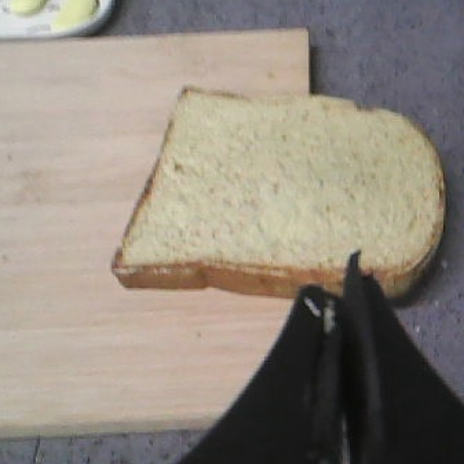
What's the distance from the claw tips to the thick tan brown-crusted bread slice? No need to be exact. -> 0.21 m
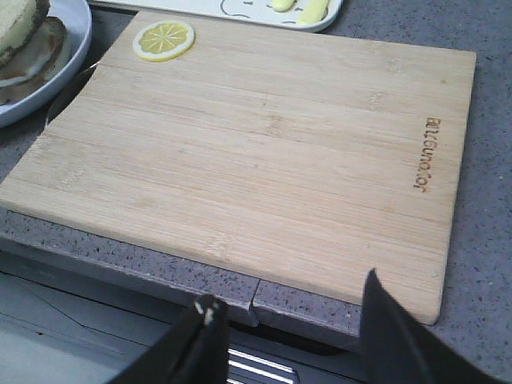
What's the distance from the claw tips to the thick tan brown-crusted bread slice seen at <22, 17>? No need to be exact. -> 0.40 m
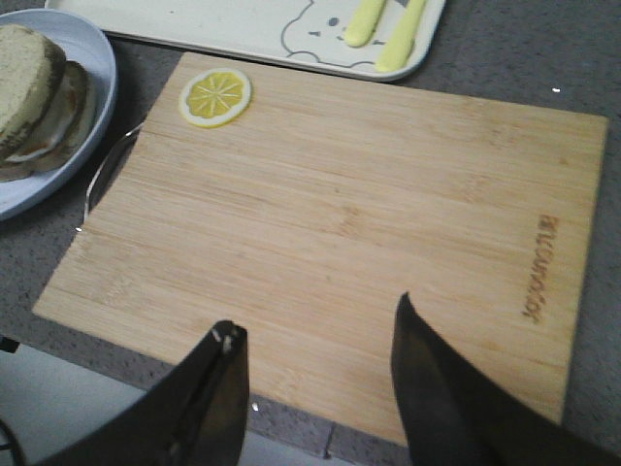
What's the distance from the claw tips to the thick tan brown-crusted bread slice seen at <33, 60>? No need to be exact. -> 0.35 m
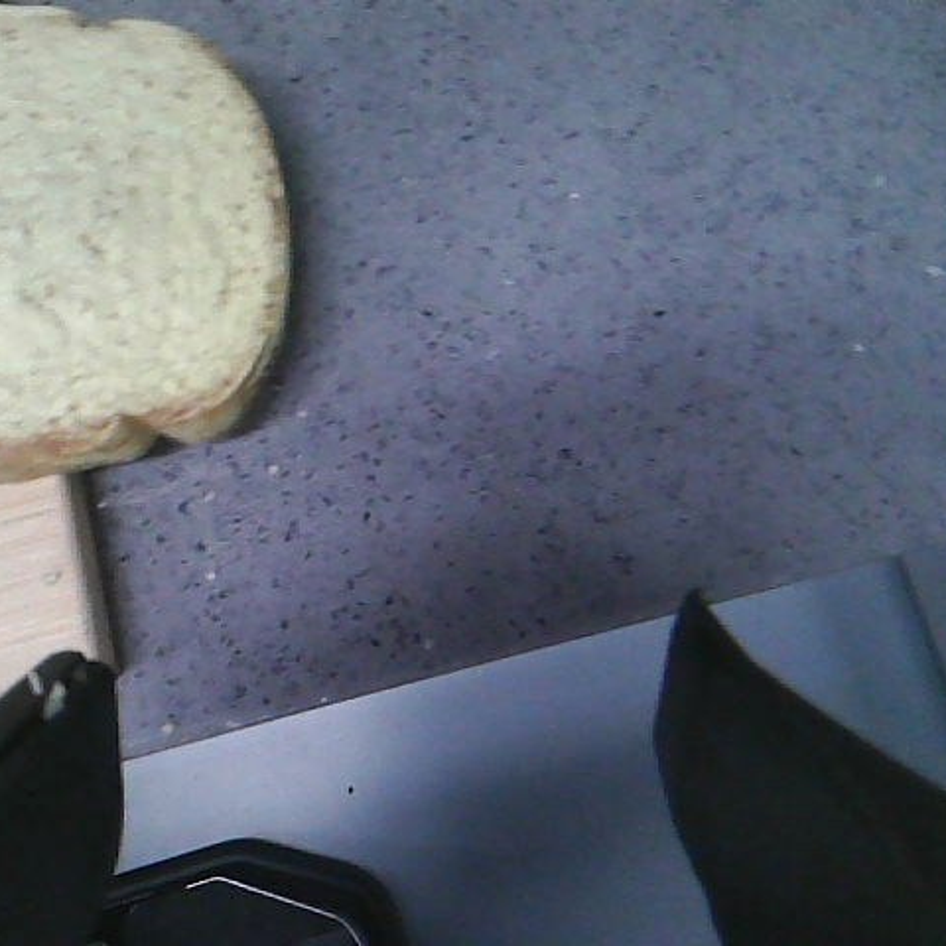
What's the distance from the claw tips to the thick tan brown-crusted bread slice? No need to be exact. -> 0.16 m
